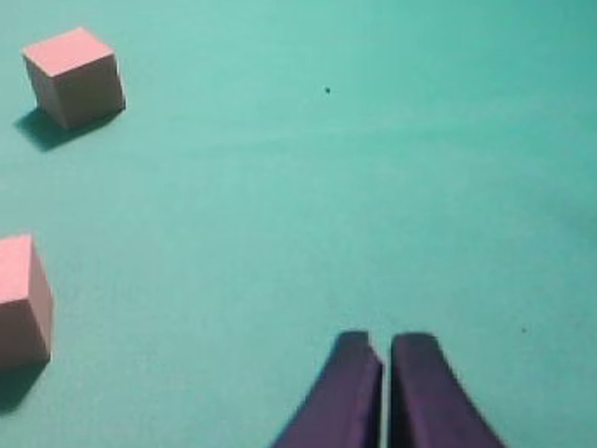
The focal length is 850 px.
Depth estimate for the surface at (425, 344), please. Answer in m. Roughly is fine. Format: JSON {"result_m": 0.11}
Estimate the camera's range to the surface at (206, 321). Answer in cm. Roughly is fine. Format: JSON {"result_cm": 29}
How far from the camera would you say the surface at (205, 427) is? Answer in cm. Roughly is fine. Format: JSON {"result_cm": 26}
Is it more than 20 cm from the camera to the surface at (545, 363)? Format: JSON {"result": true}
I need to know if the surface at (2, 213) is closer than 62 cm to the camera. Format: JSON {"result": true}
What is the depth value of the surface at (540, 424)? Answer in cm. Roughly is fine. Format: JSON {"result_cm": 25}
